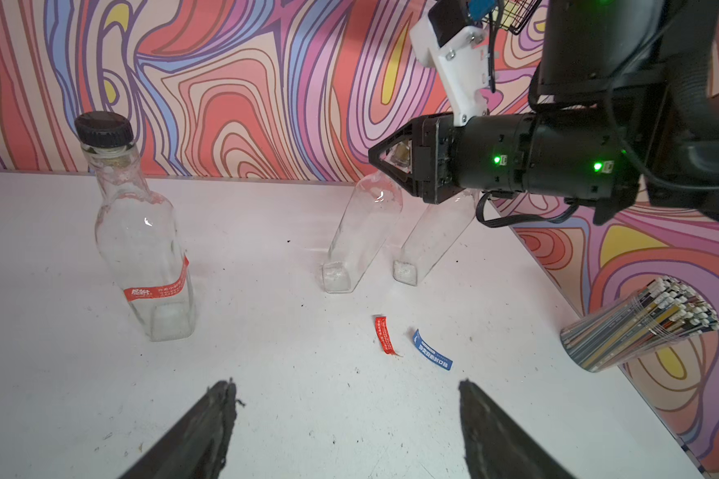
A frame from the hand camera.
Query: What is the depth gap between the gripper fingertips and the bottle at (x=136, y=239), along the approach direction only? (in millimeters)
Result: 140 mm
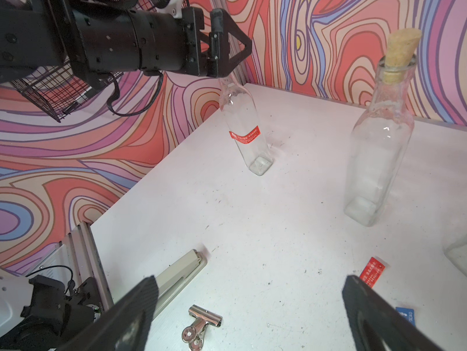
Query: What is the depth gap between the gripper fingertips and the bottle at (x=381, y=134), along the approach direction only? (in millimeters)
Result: 152 mm
